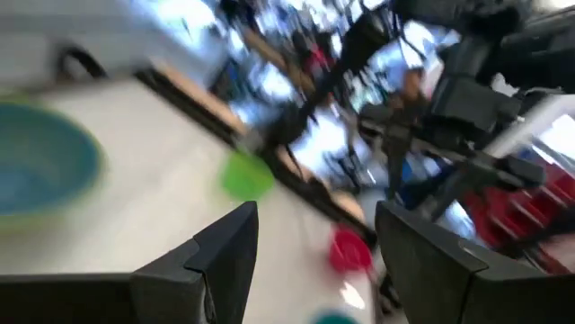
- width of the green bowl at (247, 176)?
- 12.8 centimeters
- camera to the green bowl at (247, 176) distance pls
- 66.1 centimeters
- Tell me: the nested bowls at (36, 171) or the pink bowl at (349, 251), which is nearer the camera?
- The nested bowls
